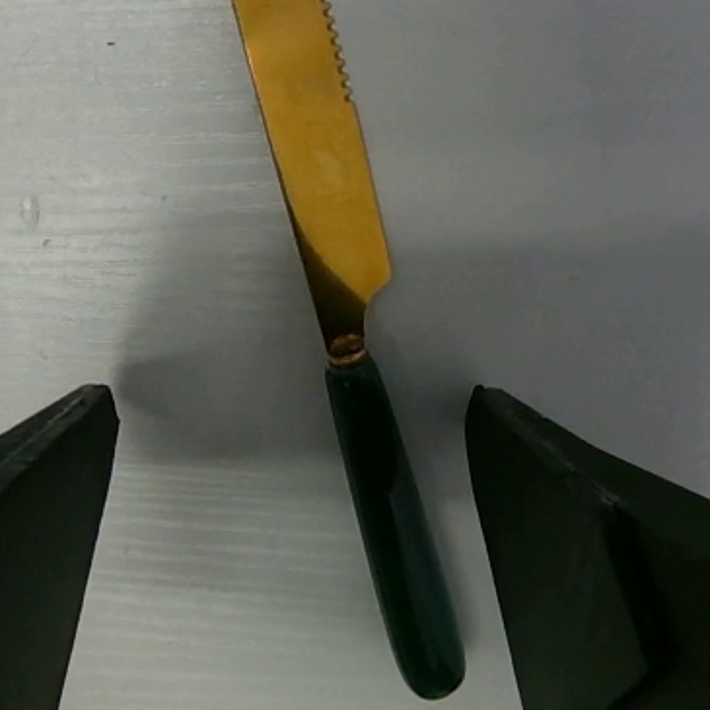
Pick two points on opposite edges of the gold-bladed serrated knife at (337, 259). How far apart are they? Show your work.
True span ≈ 1.5 cm
Opposite edges: (303, 268), (387, 247)
Span in the image = √((387 − 303)² + (268 − 247)²) = 87 px
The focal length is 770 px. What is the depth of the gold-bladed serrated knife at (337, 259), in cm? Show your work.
Depth = focal length × true span / span in the image = 770 × 1.5 / 87 = 13.3 cm
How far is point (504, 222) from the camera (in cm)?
13.6
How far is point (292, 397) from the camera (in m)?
0.152
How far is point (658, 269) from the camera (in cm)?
13.6
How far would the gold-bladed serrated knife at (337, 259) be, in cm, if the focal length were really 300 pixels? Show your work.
Depth = focal length × true span / span in the image = 300 × 1.5 / 87 = 5.2 cm
